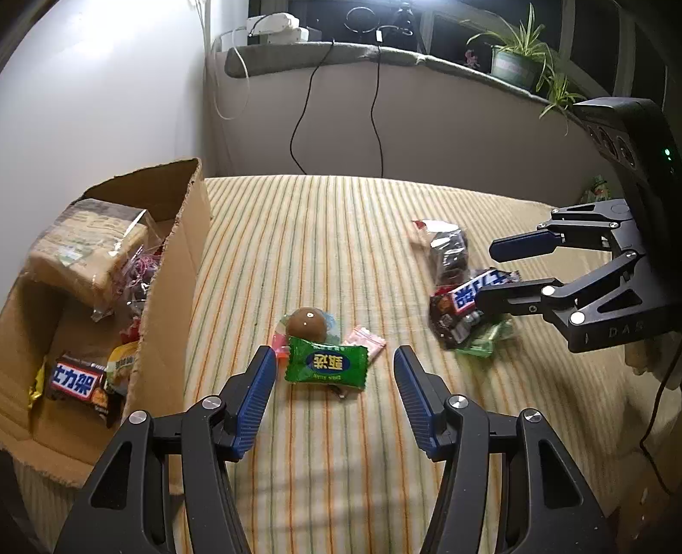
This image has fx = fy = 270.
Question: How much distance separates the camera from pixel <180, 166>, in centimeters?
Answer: 20.1 centimeters from the camera.

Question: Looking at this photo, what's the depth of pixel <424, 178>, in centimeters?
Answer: I'd estimate 62.4 centimeters.

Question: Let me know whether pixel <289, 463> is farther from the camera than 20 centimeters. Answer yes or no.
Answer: no

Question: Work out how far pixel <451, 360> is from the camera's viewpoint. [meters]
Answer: Approximately 0.157 meters.

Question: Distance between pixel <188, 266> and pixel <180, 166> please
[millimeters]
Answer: About 116 millimeters, straight-line.

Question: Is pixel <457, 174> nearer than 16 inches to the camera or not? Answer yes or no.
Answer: no

